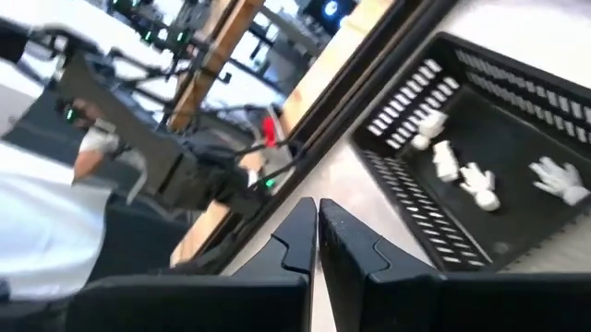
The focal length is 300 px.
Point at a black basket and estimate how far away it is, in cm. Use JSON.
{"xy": [518, 111], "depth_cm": 20.6}
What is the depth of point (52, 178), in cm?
194.5
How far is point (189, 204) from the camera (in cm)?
36.5
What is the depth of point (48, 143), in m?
1.99
